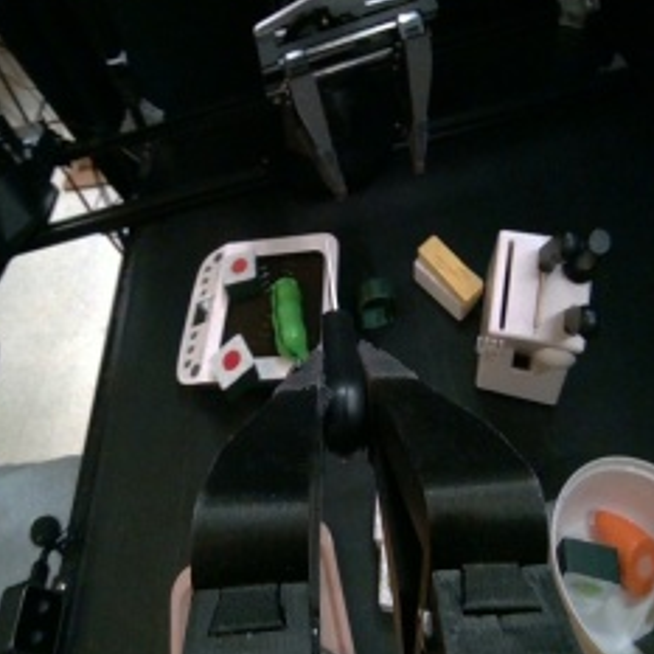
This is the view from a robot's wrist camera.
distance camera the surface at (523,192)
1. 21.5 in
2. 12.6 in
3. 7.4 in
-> 1
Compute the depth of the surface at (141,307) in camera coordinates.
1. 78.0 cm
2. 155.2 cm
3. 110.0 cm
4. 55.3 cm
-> 4
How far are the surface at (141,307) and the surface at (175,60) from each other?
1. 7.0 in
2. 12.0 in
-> 2
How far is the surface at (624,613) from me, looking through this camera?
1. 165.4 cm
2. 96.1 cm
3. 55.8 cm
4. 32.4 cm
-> 4
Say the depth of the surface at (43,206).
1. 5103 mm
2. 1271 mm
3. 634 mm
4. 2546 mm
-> 3
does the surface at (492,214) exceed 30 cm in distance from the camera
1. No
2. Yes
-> 2
